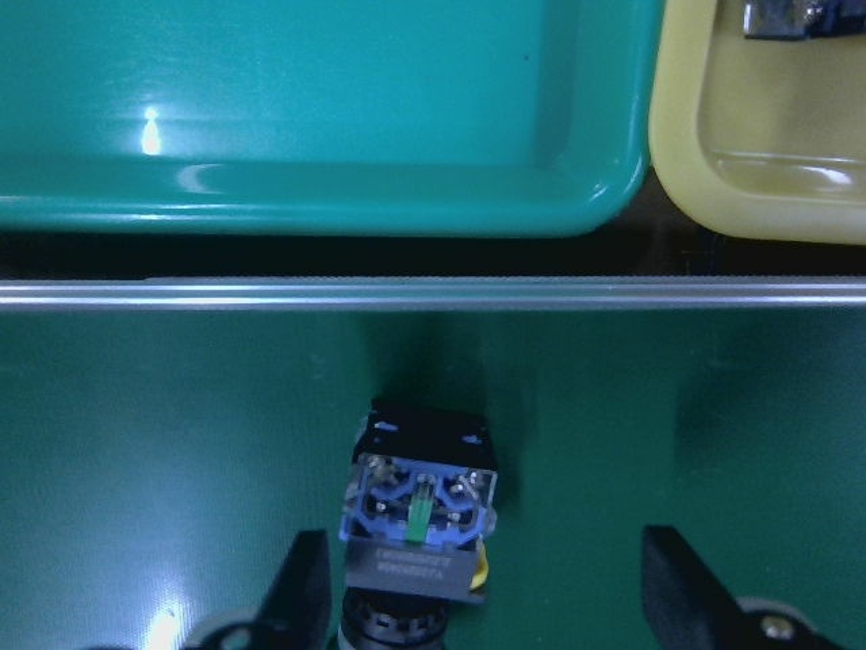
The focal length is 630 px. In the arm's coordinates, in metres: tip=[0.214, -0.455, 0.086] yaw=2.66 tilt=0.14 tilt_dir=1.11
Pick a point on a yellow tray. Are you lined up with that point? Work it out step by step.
Yellow tray: pixel (759, 121)
Going straight down, the gripper lands at: (482, 551)
Offset right in the picture ≈ 0.100 m
Offset up in the picture ≈ 0.108 m
Picture right, in the arm's axes = (cos(yaw), sin(yaw)) = (cos(2.66), sin(2.66)) = (-0.886, 0.463)
Picture up, in the arm's axes = (-sin(yaw), cos(yaw)) = (-0.463, -0.886)
Move = offset right × picture right + offset up × picture up = 0.100 × (-0.886, 0.463) + 0.108 × (-0.463, -0.886) = (-0.139, -0.049) m
Target = tip + move = (0.214, -0.455) + (-0.139, -0.049) = (0.075, -0.504) m
Distance to move = √((-0.139)² + (-0.049)²) = 0.147 m
Lined up (within 0.02 m)? 0.147 ≥ 0.02, so no
